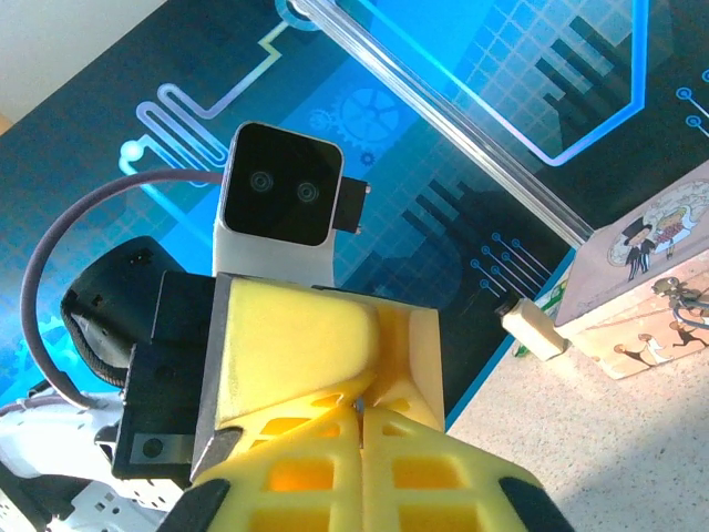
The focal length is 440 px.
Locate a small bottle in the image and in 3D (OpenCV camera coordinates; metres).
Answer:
(534,328), at (0.246, 0.080, 0.596)

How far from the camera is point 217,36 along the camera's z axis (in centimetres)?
87.4

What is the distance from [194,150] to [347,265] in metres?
0.37

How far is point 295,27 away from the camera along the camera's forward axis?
898 millimetres

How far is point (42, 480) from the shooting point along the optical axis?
0.39 m

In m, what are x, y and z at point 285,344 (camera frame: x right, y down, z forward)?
(-0.015, 0.015, 0.089)

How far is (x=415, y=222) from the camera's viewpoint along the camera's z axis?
0.86 meters

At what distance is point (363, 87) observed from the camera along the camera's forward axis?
0.90 meters

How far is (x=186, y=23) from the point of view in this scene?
87.0 centimetres

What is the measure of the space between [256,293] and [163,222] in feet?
2.58

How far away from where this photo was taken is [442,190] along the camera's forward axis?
0.88 meters

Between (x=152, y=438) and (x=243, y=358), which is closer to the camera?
(x=243, y=358)

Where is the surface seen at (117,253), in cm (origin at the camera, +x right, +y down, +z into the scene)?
(-11.7, -0.8, 21.2)

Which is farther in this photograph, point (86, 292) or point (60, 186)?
point (60, 186)

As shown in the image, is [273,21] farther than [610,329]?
Yes

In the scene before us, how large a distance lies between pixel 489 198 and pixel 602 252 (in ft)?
1.30

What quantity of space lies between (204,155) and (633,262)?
72.4 centimetres

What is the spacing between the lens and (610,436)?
1.350 ft
